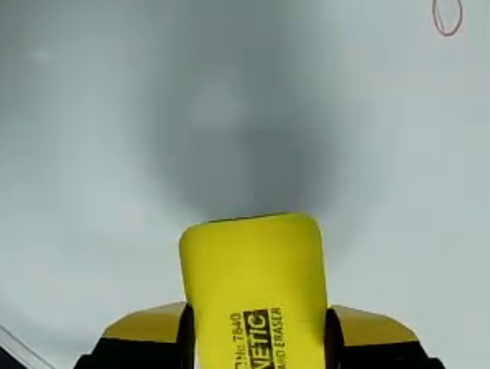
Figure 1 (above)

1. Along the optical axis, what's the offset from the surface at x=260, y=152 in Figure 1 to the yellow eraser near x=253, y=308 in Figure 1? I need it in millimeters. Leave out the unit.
-79
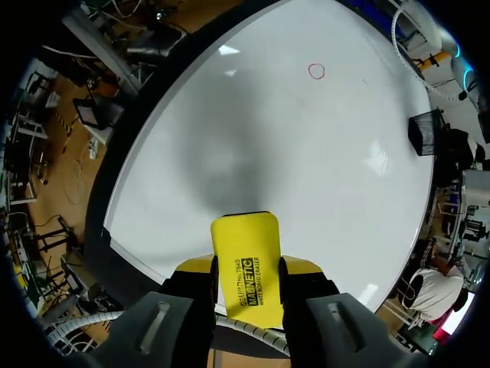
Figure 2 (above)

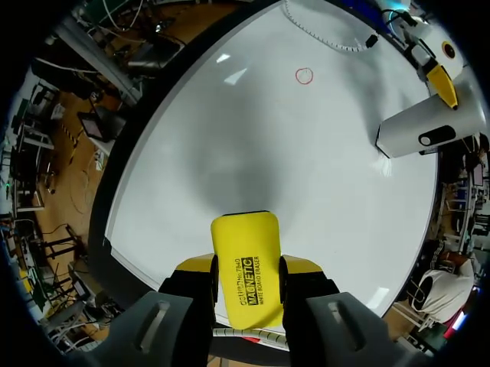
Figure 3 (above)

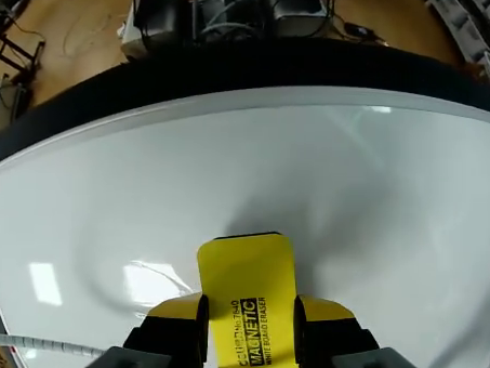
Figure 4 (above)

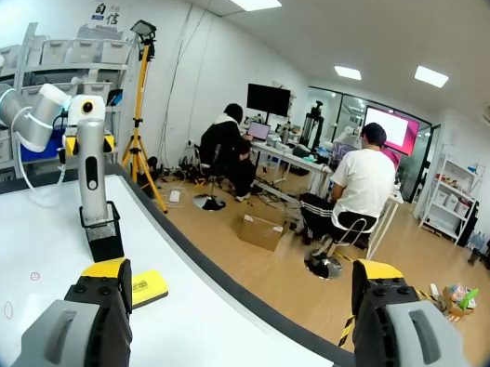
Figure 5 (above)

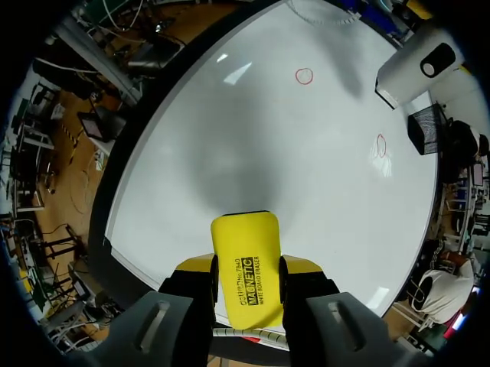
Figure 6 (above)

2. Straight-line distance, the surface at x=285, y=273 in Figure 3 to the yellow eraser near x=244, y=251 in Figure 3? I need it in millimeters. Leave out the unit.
31
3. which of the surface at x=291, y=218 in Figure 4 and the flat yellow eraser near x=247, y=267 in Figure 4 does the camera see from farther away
surface at x=291, y=218 in Figure 4
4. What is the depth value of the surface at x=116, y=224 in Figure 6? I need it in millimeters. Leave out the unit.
175
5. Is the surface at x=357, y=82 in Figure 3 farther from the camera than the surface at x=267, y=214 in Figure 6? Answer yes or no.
Yes
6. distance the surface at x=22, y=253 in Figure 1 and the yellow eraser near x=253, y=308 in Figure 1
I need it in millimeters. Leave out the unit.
163
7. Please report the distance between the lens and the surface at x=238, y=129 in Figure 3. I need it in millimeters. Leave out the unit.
182
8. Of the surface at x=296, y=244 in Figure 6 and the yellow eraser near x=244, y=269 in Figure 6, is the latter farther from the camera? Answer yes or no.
No
